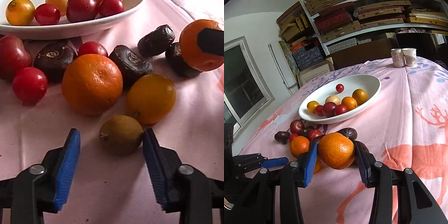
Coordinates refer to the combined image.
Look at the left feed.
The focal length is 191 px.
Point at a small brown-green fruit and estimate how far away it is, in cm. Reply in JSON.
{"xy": [121, 135], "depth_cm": 11.6}
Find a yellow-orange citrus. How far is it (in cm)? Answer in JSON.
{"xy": [150, 98], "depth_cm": 13.2}
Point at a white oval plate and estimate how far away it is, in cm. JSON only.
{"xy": [58, 32], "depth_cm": 17.6}
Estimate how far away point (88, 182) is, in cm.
11.2
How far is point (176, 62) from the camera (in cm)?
18.0
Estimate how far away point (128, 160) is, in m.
0.123
